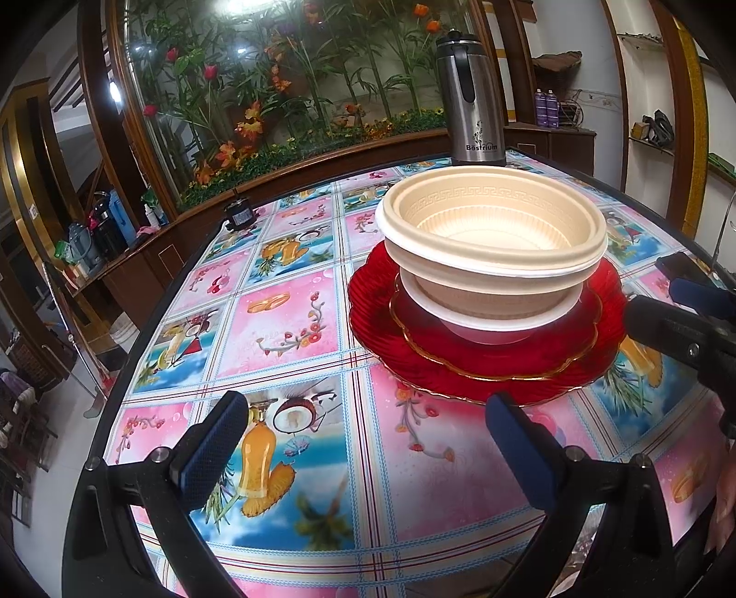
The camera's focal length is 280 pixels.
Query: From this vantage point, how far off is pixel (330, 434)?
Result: 171mm
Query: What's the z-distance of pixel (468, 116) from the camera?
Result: 447mm
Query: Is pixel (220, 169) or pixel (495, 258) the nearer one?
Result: pixel (495, 258)
